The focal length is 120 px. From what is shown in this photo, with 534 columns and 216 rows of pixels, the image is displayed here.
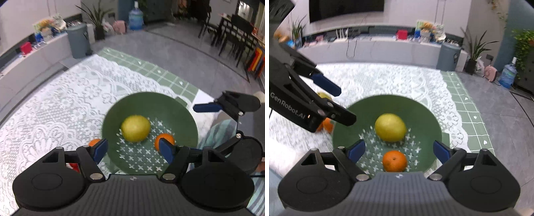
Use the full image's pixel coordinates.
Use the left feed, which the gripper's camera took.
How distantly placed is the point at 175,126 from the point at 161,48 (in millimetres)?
1511

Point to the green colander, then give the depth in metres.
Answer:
(165, 106), 0.298 metres

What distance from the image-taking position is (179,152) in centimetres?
9.4

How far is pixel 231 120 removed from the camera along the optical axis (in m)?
0.212

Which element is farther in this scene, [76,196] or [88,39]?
[88,39]

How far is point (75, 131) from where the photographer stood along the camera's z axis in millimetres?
308

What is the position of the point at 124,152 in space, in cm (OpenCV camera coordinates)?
(-2.0, 9.8, 28.1)

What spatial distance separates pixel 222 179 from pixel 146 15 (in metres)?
2.754

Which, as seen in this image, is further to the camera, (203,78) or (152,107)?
(203,78)

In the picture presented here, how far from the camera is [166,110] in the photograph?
11.99 inches

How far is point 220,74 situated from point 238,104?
4.982 ft

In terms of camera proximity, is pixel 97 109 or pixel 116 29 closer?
pixel 97 109

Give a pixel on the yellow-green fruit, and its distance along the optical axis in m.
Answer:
(136, 128), 0.262 m

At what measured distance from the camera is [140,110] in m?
0.316

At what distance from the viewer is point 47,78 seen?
1103 millimetres

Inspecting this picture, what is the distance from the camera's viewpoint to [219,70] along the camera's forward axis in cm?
130.7

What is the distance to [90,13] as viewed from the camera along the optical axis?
1.308 metres

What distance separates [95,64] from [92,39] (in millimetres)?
1342

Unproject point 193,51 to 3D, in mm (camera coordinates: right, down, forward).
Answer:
(909, -904, 1559)
